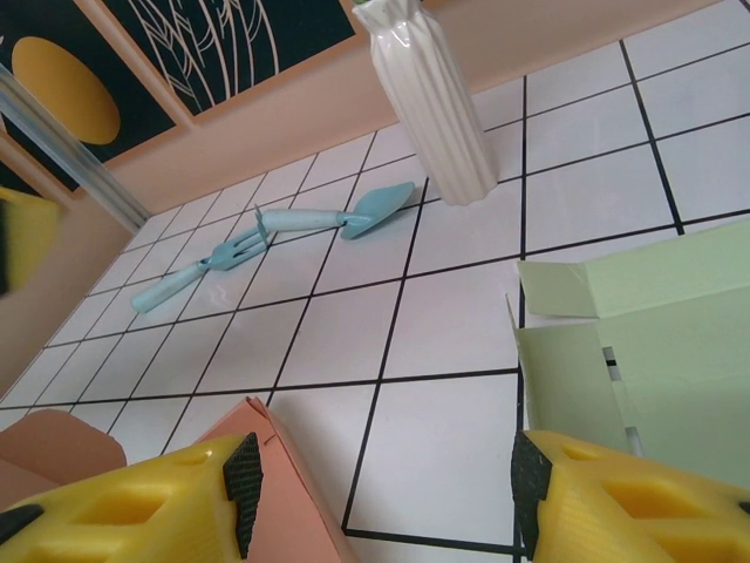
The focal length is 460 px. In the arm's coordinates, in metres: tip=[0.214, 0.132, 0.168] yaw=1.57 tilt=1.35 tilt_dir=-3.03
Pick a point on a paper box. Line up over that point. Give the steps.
Paper box: pixel (668, 304)
Where the gripper would land: below the picture
Error right in the picture ~ 0.100 m
Error up in the picture ~ 0.136 m
Picture right, in the arm's axes = (cos(yaw), sin(yaw)) = (cos(1.57), sin(1.57)) = (0.001, 1.000)
Picture up, in the arm's axes = (-sin(yaw), cos(yaw)) = (-1.000, 0.001)
Move = error right * picture right + error up * picture up = 0.100 * (0.001, 1.000) + 0.136 * (-1.000, 0.001) = (-0.136, 0.100) m
Goal = tip + move = (0.214, 0.132) + (-0.136, 0.100) = (0.078, 0.232) m
Distance to move = sqrt((-0.136)**2 + 0.100**2) = 0.169 m
Lined up before moving (within 0.02 m)? 0.169 >= 0.02, so no
